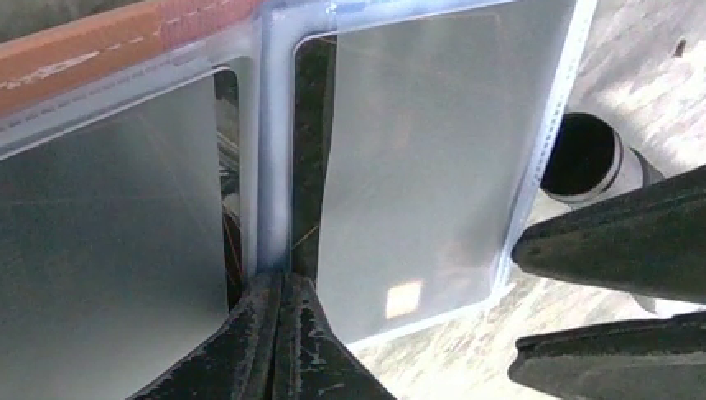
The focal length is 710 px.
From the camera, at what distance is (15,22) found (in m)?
0.087

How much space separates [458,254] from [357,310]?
0.088 ft

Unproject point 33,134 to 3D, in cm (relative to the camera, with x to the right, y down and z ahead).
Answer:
(-4.1, -0.8, 8.9)

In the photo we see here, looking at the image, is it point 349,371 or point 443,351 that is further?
point 443,351

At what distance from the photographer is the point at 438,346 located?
9.38 inches

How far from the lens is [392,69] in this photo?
4.87 inches

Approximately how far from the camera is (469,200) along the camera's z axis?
15.6 centimetres

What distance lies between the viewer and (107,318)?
114 mm

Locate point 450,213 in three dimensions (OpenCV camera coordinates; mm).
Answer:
(21, 3, 156)

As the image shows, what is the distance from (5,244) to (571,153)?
15.1 centimetres

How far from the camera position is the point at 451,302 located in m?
0.177

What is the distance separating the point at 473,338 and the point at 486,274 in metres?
0.086

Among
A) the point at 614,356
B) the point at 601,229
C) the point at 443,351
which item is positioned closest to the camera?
the point at 614,356

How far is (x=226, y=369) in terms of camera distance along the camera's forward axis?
0.300 ft

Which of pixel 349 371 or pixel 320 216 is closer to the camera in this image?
pixel 349 371

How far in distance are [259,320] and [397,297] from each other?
0.062 metres

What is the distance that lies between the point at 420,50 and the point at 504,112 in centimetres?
2.9

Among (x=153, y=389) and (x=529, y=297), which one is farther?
(x=529, y=297)

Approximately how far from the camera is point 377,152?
0.134 metres

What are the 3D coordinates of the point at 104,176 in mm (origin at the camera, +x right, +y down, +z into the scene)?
(-35, -3, 99)

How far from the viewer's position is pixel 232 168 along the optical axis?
11.6 cm

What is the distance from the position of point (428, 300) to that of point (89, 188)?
0.097 metres

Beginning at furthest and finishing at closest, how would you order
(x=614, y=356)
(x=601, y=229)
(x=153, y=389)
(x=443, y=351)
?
1. (x=443, y=351)
2. (x=601, y=229)
3. (x=614, y=356)
4. (x=153, y=389)
